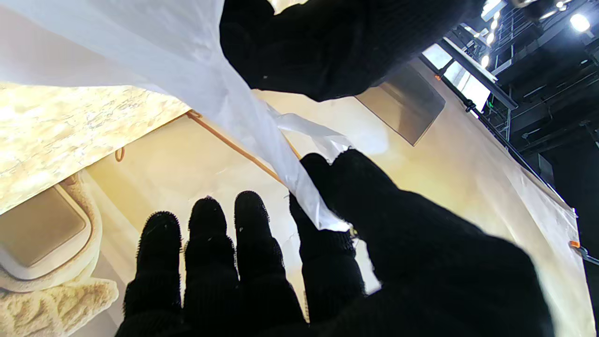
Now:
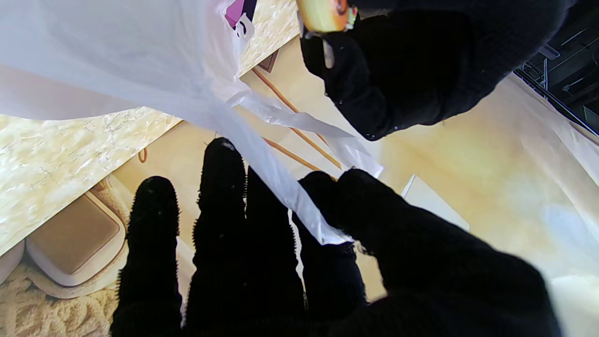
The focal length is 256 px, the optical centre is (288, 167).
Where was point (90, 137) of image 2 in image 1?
[69, 131]
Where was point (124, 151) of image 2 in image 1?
[101, 148]
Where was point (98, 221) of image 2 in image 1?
[64, 216]
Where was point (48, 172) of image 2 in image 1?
[20, 161]
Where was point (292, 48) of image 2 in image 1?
hidden
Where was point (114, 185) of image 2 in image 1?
[86, 180]
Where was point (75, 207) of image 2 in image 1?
[40, 199]
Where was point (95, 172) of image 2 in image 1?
[68, 166]
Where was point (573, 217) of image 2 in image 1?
hidden
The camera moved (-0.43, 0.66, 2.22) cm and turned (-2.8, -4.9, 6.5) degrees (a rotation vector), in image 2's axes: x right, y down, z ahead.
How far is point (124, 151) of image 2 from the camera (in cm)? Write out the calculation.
Same point in image 1: (101, 148)
Lens distortion: small
Corrected for the turn = (101, 148) rotated by (2.8, 4.9, -6.5) degrees = (131, 156)
Shift in x = 131 − 124 = 7 px, too small to triangulate
Estimated depth ≈ 40.2 cm
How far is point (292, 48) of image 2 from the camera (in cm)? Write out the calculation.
Same point in image 1: hidden, so can't triangulate
Estimated depth ≈ 65.1 cm
